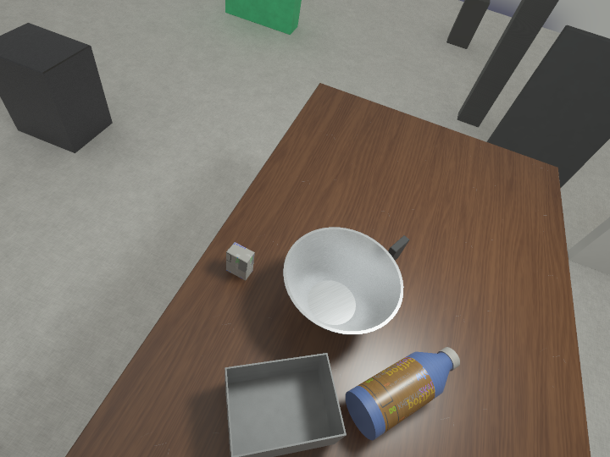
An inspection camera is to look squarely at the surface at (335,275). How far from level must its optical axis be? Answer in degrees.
29
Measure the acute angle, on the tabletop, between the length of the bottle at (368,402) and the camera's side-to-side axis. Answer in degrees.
30
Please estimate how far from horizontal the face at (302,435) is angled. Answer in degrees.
0
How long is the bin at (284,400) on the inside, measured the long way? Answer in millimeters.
125
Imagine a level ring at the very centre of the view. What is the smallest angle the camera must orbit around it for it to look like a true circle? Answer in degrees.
39
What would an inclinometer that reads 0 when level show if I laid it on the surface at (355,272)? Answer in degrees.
61
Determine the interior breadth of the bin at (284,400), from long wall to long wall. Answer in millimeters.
92
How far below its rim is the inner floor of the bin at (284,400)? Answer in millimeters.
61
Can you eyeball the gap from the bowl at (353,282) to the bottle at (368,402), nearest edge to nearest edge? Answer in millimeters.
59
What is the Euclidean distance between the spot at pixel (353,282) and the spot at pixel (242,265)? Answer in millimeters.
177
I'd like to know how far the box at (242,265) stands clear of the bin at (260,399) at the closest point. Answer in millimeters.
151
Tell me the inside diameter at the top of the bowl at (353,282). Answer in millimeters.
163
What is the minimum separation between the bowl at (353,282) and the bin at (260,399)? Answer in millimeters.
28
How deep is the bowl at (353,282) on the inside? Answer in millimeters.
80
